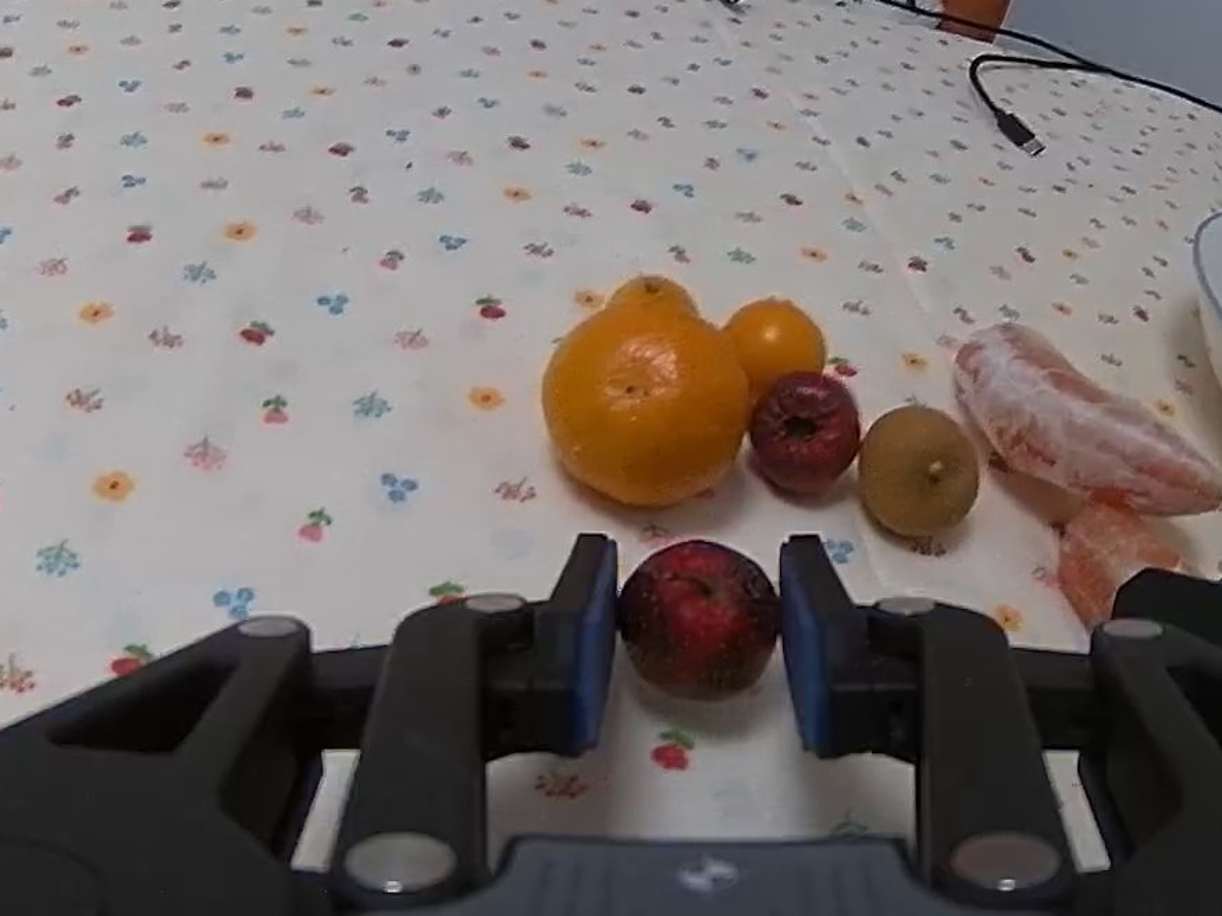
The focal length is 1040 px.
Question: The dark red apple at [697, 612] doesn't move, so does the brown fruit at [912, 467] have to travel farther from the camera or closer to the camera to get to it?
[1] farther
[2] closer
Answer: [2] closer

Question: In the wrist camera image, does the brown fruit at [912, 467] need to be moved right or left to be at the dark red apple?
[1] left
[2] right
Answer: [1] left

Question: The brown fruit at [912, 467] is the goal: which vertical direction on screen gets the dark red apple there?
[1] up
[2] down
Answer: [1] up

Question: Is the measured width of the brown fruit at [912, 467] above 0.46 in?
[1] Yes
[2] No
Answer: [1] Yes

